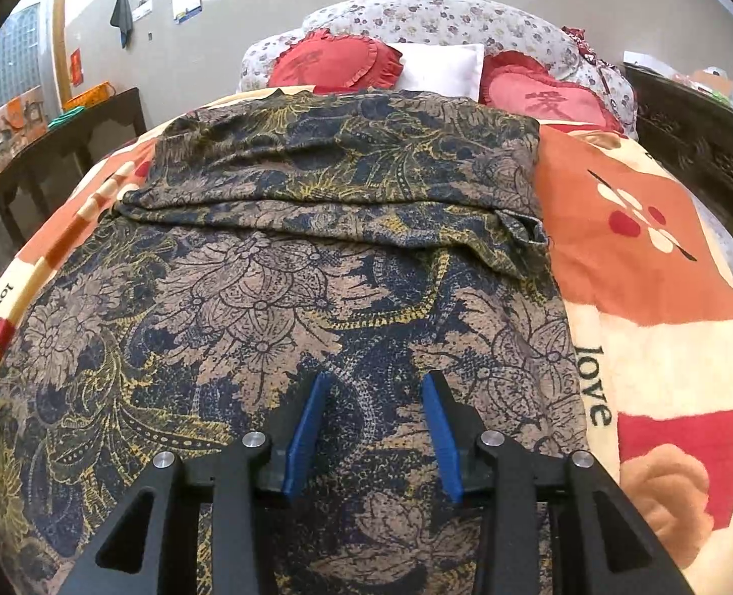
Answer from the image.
The camera's distance to pixel column 485, row 467 comes out to 0.066 m.
Between pixel column 193, row 324 and pixel column 194, row 474, the more distant from the lens is pixel column 193, row 324.
The estimated depth of pixel column 213, row 285 from the camera is 0.152 m.
Of pixel column 392, row 301 and pixel column 475, row 373, the one nearer the lens is pixel column 475, row 373.
